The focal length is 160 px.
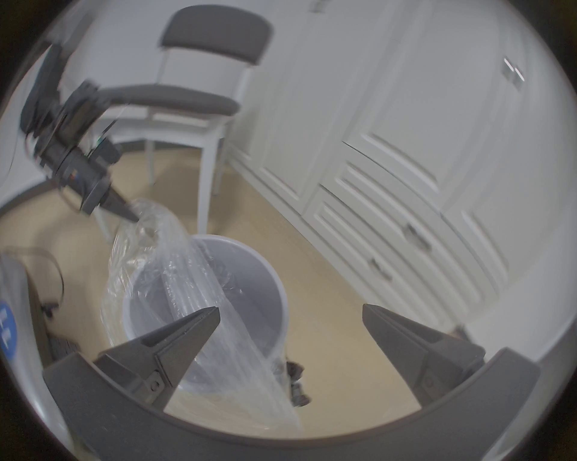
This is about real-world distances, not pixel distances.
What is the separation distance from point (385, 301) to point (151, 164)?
1172 millimetres

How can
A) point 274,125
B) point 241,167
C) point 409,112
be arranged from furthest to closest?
point 241,167, point 274,125, point 409,112

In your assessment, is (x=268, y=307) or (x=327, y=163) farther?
(x=327, y=163)

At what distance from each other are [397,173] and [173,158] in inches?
46.38

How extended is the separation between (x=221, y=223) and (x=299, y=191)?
36.5cm

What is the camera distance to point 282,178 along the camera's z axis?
73.4 cm

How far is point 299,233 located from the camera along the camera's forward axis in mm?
768

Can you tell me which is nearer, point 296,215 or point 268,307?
point 268,307

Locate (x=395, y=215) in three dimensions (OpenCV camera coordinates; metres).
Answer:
(0.350, -0.049, 0.446)

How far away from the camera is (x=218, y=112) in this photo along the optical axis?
207 mm

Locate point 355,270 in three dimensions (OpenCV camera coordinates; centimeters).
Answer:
(28.2, 16.7, 61.1)

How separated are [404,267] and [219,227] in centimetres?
70.8

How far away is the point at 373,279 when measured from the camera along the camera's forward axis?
1.833 feet

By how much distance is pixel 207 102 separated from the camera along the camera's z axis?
186 millimetres

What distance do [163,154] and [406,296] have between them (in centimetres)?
150.6

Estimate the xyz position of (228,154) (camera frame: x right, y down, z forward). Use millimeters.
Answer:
(-418, -531, 982)

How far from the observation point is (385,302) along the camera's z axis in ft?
1.78

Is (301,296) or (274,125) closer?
(301,296)

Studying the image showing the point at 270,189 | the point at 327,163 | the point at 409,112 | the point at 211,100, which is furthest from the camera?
the point at 270,189

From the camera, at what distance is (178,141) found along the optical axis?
0.749 feet

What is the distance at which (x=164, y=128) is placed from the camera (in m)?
0.20

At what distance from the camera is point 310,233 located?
2.383 feet

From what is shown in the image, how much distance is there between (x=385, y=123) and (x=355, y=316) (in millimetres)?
696
